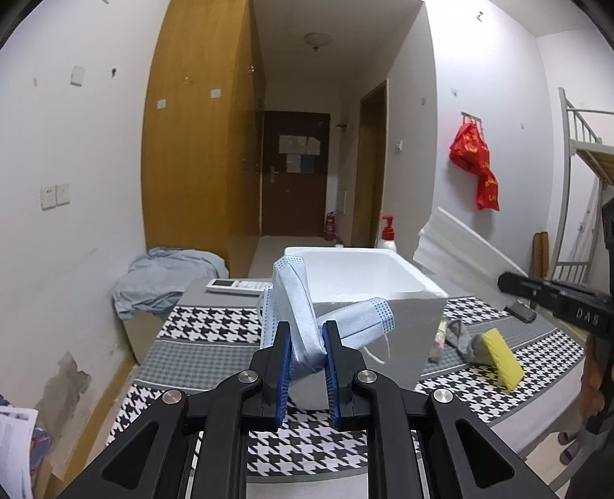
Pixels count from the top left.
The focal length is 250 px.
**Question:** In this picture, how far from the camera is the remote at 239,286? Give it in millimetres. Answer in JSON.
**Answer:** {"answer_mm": 576}

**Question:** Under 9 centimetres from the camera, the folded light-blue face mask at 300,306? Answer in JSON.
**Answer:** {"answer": false}

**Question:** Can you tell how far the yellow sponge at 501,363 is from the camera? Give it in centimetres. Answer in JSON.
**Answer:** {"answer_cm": 27.6}

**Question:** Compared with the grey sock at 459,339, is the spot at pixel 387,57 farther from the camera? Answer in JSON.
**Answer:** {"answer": true}

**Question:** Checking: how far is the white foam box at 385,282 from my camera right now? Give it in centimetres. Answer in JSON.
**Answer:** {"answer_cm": 36.7}

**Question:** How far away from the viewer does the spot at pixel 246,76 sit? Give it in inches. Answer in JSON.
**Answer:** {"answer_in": 63.6}

